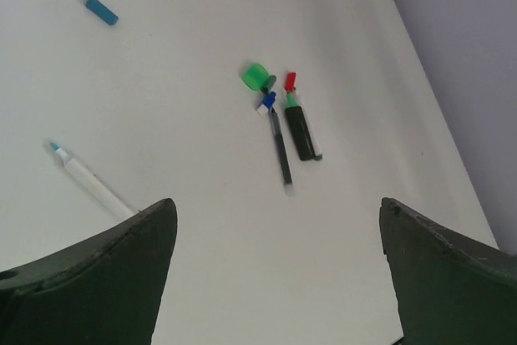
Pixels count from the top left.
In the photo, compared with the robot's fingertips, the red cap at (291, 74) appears higher.
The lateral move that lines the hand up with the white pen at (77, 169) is 7 inches to the left.
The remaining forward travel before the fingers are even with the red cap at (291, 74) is 13 inches.
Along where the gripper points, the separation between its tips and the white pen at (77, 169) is 4 inches.
